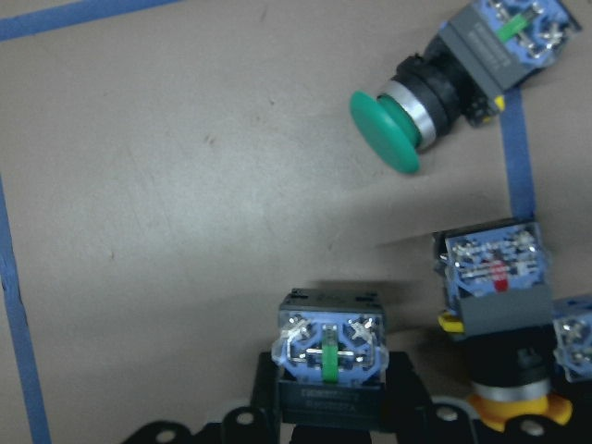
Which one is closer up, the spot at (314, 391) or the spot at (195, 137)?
The spot at (314, 391)
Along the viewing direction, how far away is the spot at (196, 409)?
0.203 metres
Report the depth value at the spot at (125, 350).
0.204 metres
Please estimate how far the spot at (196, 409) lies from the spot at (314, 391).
0.091 metres
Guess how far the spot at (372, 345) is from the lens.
0.140 metres
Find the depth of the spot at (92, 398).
0.208 metres
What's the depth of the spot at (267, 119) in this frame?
0.191 metres
